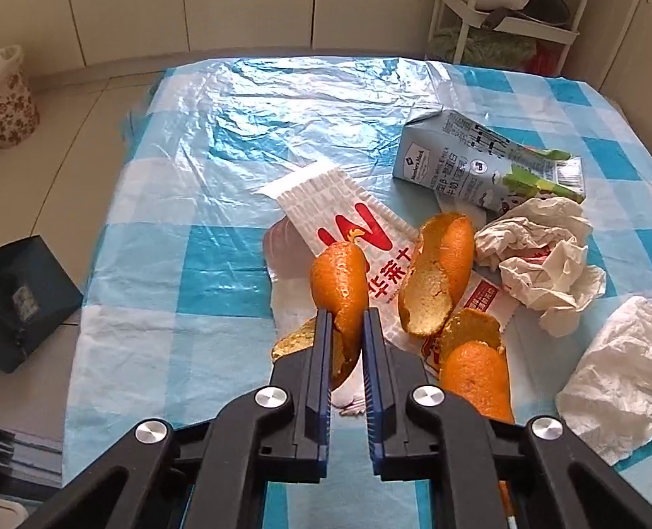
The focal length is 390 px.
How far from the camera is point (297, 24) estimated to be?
94.3cm

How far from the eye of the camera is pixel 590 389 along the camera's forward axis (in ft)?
0.532

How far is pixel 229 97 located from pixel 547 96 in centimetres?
31.7

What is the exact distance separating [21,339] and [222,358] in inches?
23.83

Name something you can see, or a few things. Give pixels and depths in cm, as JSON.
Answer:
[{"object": "table", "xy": [231, 142], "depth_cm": 26.0}, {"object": "crumpled off-white paper wad", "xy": [543, 255], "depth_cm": 19.5}, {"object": "dark blue dustpan", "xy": [17, 300], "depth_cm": 60.2}, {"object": "flatter crumpled white tissue", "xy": [622, 369], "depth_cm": 16.8}]

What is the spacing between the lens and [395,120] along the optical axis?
0.289 m

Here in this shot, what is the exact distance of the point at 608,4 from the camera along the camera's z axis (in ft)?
2.073

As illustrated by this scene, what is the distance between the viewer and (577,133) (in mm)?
305

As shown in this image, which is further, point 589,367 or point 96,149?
point 96,149

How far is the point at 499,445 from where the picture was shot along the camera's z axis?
0.067m

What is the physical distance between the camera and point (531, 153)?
0.720ft

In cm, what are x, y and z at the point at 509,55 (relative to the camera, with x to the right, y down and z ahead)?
(47.9, -53.5, 82.2)

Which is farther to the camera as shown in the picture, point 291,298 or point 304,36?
point 304,36

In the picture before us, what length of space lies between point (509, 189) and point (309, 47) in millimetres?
1010

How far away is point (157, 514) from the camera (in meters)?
0.052

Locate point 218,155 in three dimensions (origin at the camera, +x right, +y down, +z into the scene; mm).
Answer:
(-74, -73, 251)

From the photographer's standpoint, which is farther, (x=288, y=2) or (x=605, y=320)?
(x=288, y=2)

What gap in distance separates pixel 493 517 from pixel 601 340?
7.01 inches
